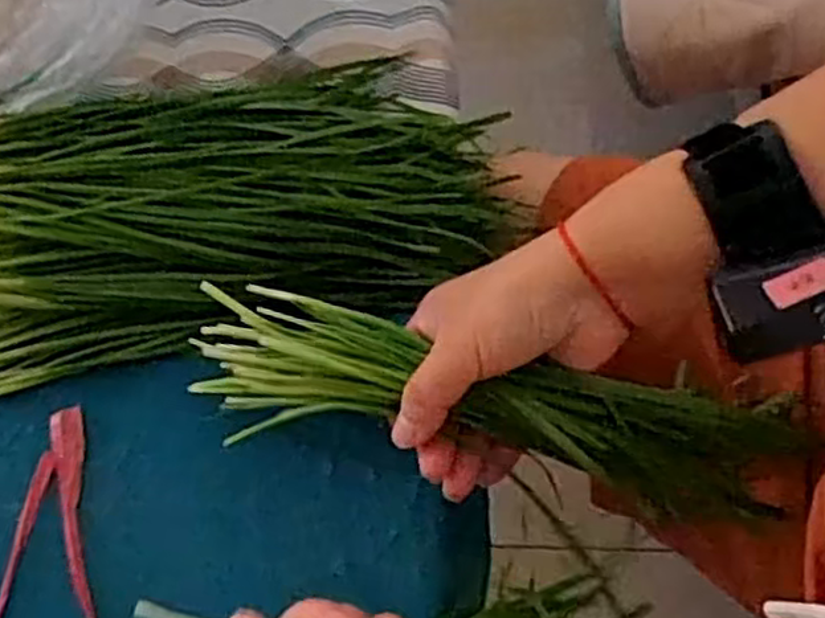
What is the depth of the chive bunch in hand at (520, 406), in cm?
42.7
